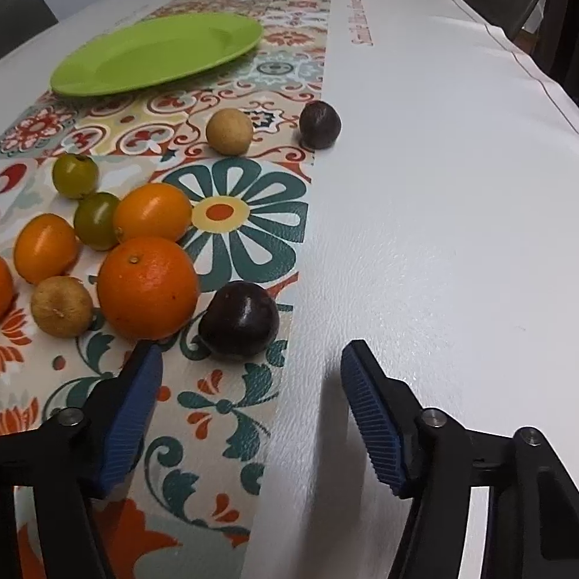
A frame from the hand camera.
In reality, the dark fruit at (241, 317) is 0.027 m wide.
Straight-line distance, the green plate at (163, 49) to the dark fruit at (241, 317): 0.336 m.
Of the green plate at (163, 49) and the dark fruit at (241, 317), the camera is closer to the dark fruit.
